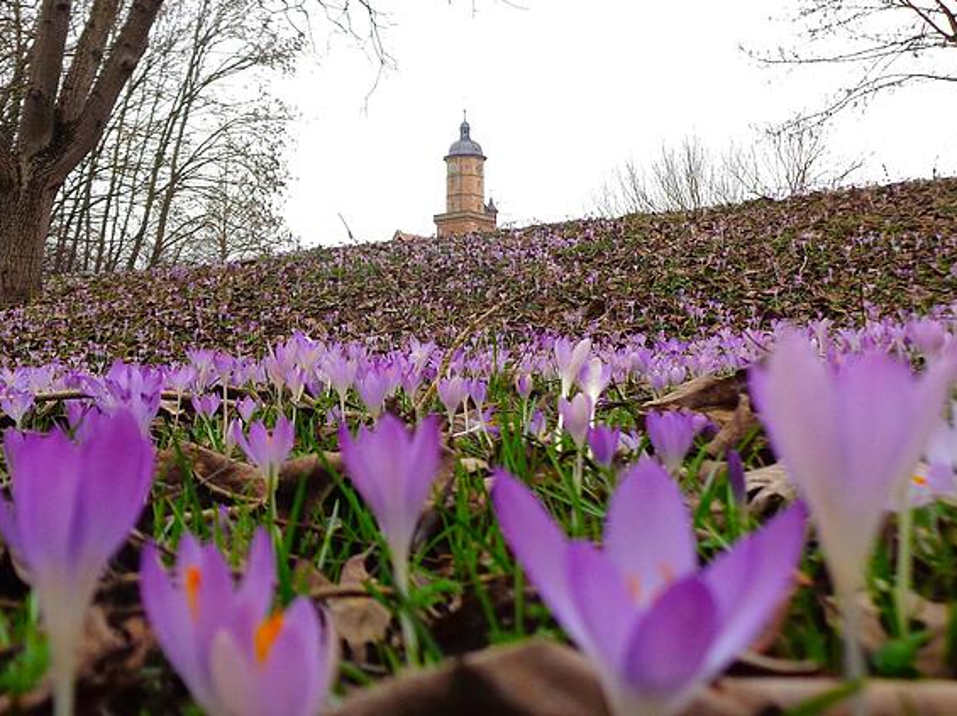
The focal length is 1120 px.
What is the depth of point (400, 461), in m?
0.307
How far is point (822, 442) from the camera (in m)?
0.283
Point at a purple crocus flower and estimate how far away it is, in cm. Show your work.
Location: (846, 447)
Endpoints: (842, 359), (862, 674)
Size in pixels = sqrt((862 - 842)^2 + (674 - 359)^2) = 316 px
Actual size: about 8.0 cm
Depth = focal length * actual size / size in pixels = 1120 * 8.0 / 316 = 28.4 cm
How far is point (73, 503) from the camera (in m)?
0.287
